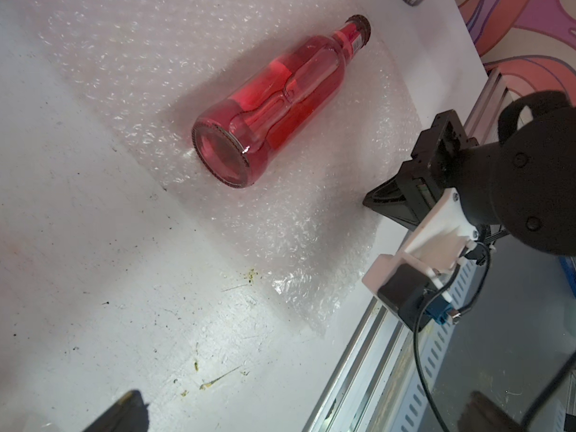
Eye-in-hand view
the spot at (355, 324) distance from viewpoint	297 millimetres
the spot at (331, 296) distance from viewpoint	286 millimetres
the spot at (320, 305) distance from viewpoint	277 millimetres
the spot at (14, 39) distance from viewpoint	187 millimetres
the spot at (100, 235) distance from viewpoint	194 millimetres
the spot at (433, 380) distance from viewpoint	345 millimetres
